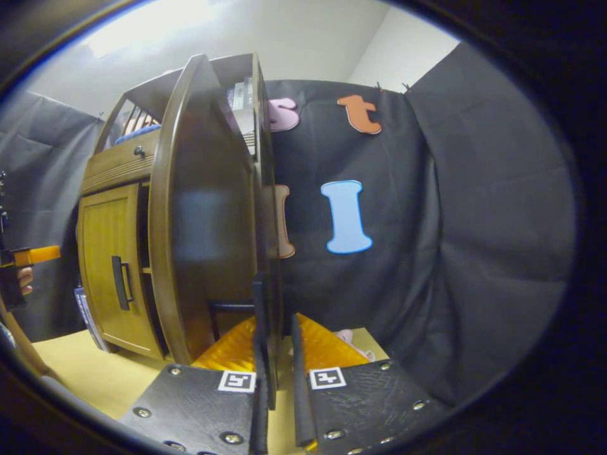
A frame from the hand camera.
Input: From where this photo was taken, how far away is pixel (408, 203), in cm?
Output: 77.1 centimeters
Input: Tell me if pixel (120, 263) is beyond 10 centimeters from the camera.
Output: yep
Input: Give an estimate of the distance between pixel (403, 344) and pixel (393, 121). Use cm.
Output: 122.6 centimeters
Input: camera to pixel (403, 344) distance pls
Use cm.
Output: 72.5 centimeters
